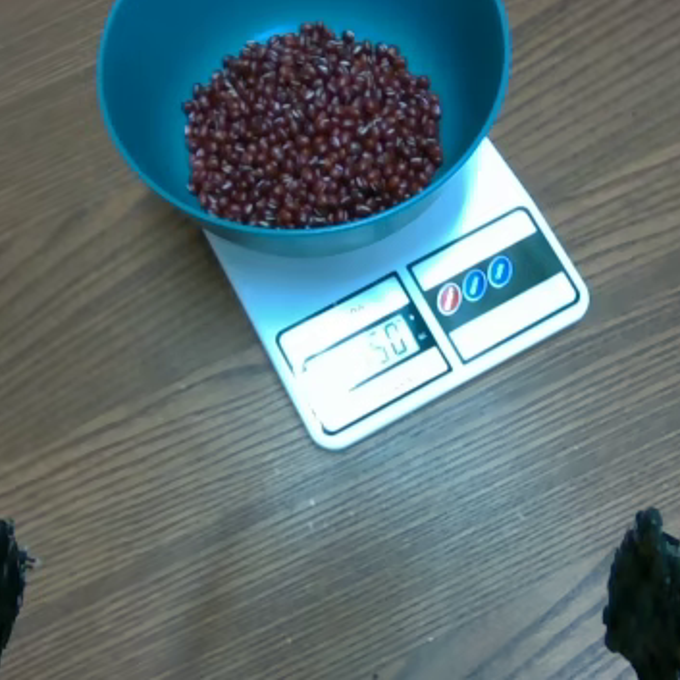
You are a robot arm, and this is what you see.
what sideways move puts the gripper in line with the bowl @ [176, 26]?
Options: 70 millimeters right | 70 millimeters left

70 millimeters left

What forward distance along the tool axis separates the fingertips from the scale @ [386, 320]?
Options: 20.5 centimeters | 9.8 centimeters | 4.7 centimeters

20.5 centimeters

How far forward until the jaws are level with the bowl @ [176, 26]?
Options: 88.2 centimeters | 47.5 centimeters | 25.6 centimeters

25.6 centimeters

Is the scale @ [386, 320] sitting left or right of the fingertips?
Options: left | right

right

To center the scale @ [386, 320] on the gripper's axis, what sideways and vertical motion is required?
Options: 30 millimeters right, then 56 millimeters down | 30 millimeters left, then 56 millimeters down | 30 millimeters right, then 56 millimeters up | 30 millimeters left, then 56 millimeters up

30 millimeters right, then 56 millimeters down

